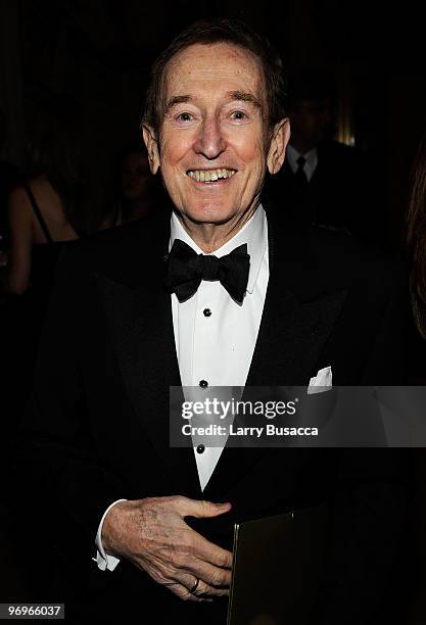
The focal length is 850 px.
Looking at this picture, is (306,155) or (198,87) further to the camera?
(306,155)

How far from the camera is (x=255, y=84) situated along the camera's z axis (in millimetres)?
1993

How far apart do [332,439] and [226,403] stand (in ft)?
0.88

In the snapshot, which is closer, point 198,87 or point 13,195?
point 198,87

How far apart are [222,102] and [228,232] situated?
32cm

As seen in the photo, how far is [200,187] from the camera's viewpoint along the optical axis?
6.48 feet

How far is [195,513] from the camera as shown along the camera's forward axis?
6.09 ft

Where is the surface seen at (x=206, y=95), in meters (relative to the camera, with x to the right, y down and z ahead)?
(-0.01, -0.50, 1.95)

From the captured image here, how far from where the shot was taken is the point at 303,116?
16.8 ft

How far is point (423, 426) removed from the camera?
2463 mm

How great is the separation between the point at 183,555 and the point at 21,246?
2.77 metres

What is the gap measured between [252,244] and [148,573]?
2.73ft

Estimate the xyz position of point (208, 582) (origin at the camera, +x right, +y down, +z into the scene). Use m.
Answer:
(-0.01, 0.59, 1.87)

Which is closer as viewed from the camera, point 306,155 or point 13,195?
point 13,195

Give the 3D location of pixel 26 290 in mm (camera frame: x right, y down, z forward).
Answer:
(-957, -112, 4359)

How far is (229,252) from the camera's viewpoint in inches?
83.7

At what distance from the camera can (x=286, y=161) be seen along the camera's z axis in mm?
5062

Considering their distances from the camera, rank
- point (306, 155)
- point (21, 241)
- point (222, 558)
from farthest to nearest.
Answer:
point (306, 155) → point (21, 241) → point (222, 558)

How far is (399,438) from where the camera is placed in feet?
6.66

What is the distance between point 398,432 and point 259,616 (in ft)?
1.90

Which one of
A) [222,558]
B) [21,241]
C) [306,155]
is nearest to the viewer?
[222,558]

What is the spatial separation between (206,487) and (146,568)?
0.22 metres

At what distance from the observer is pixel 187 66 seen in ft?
6.51
